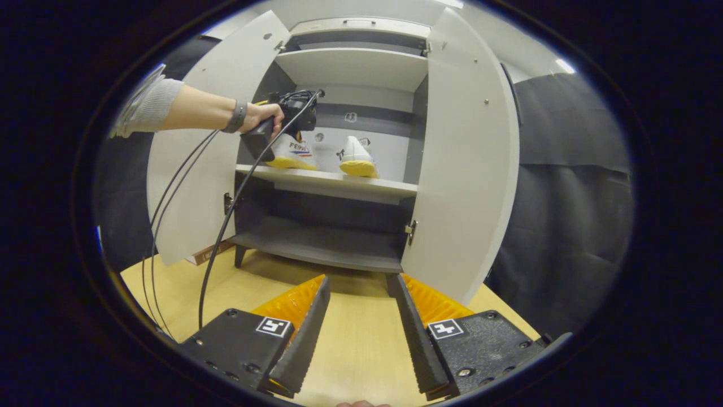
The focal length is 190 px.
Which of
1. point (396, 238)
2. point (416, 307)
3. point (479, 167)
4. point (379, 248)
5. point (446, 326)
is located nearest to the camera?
point (446, 326)

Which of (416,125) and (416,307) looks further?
(416,125)

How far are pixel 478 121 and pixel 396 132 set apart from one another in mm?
488

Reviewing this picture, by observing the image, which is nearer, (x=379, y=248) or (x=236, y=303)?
(x=236, y=303)

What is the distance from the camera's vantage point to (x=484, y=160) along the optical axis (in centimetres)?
15.5

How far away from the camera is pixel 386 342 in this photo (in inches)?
10.22

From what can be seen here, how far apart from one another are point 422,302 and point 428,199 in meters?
0.23

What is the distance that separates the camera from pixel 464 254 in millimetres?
173

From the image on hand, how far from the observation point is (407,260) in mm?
347

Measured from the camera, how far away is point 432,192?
0.29 meters

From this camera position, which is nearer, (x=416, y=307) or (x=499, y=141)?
(x=416, y=307)

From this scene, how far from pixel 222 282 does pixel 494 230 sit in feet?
1.86

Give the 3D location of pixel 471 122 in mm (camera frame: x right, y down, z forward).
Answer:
(138, -123, 174)

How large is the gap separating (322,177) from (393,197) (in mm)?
293

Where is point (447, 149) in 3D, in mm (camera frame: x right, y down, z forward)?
(131, -102, 242)

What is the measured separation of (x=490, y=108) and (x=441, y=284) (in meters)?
0.25

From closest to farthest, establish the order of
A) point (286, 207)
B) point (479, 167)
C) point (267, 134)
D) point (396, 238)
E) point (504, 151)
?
1. point (504, 151)
2. point (479, 167)
3. point (267, 134)
4. point (396, 238)
5. point (286, 207)

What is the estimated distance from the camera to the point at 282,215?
24.93 inches

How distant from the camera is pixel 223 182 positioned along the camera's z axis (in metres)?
0.33

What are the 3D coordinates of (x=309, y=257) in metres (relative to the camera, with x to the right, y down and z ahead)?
(-0.113, 0.121, 0.367)

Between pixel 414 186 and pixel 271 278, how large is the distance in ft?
1.49

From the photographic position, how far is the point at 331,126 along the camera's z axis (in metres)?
0.61

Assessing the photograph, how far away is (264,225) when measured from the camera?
0.50m
